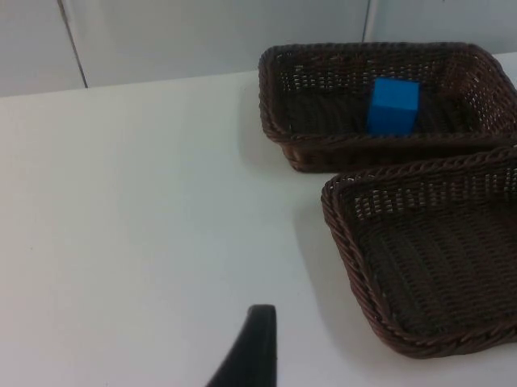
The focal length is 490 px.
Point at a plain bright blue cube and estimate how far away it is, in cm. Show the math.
Location: (393, 106)
Edges: (370, 105), (416, 111)
Apparent size = sqrt((416 - 370)**2 + (111 - 105)**2) = 46 px
Physical size ~ 5.0 cm
Depth = focal length * physical size / apparent size = 490 * 5.0 / 46 = 53.3 cm
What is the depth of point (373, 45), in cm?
63.4
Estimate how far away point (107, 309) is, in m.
0.457
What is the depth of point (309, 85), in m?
0.649
